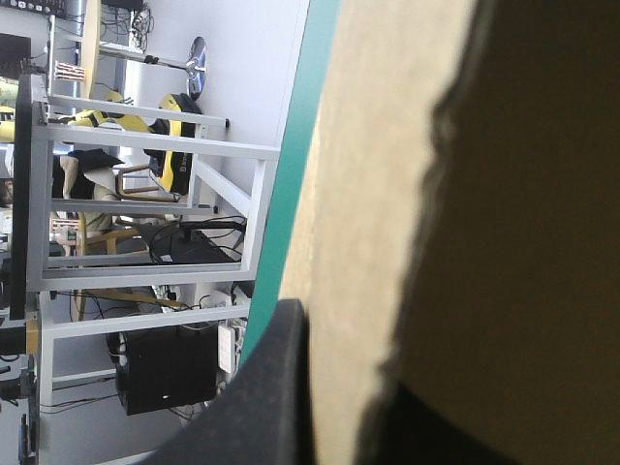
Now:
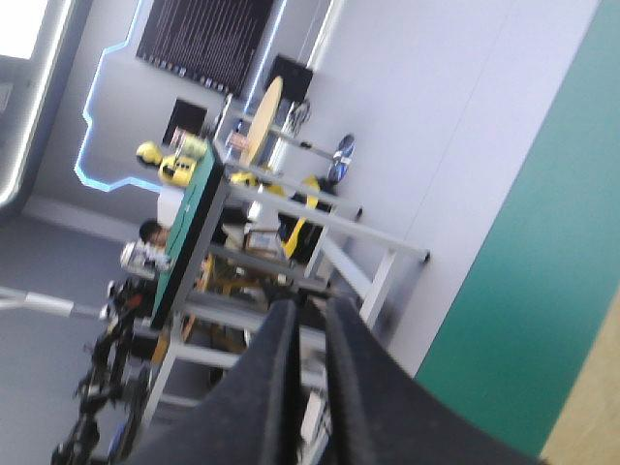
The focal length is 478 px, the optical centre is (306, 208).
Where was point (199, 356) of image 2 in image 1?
[79, 326]
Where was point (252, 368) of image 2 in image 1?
on the gripper
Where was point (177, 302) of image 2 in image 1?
[34, 280]
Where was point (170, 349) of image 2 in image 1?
[45, 331]
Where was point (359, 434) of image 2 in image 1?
on the gripper
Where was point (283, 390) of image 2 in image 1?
on the gripper
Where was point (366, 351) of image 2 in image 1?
on the gripper
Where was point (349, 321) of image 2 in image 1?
on the gripper
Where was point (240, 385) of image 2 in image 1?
on the gripper
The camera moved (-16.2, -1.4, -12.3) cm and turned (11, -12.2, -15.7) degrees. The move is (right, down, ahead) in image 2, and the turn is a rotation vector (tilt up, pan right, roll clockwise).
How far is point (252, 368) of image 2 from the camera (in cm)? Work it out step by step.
In image 1: it moves with the camera, so can't triangulate
Estimated depth ≈ 8.5 cm
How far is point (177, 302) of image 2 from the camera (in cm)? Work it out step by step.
In image 1: (34, 280)
Lens distortion: small
With the camera's turn undone = (34, 280) rotated by (-11, 12.2, 15.7) degrees = (128, 305)
Parallax in x = 128 − 177 = -49 px
Pixels from centre = 128 − 306 = -178 px
Depth = (focal length × move right − pixels from centre × move ahead) ÷ parallax = (478 × (-16.2) − (-178) × (-12.3)) ÷ (-49) = (-7743.6 − 2189.4) ÷ (-49) = -9933 ÷ (-49) = 202.7 cm
